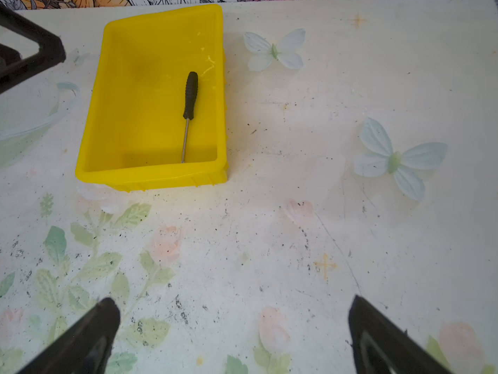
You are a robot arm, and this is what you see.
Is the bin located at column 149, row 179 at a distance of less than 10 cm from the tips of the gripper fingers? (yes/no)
No.
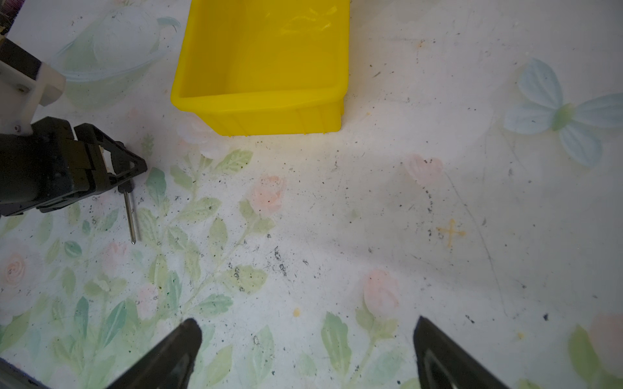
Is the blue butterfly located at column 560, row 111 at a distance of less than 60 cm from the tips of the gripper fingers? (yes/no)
Yes.
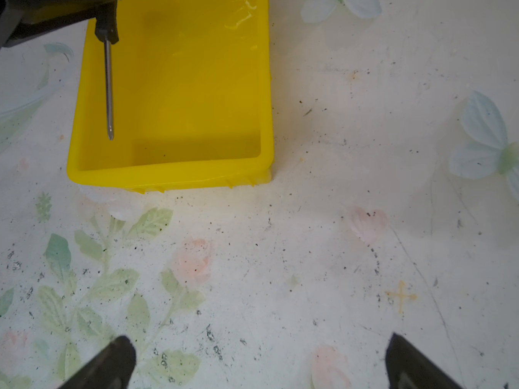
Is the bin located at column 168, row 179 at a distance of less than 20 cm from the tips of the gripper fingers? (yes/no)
Yes.
